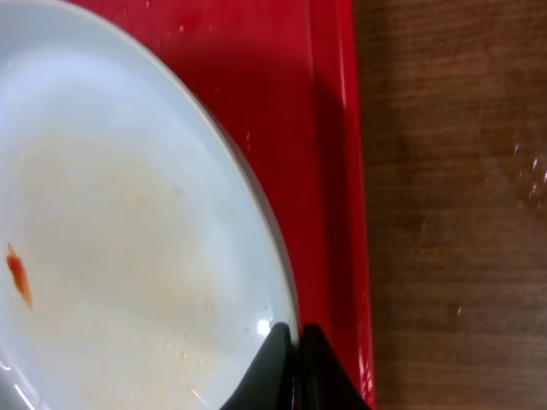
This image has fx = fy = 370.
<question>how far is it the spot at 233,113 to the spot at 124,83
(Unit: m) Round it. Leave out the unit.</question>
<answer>0.04</answer>
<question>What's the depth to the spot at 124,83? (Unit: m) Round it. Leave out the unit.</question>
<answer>0.12</answer>
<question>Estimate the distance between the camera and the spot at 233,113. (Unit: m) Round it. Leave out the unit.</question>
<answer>0.14</answer>
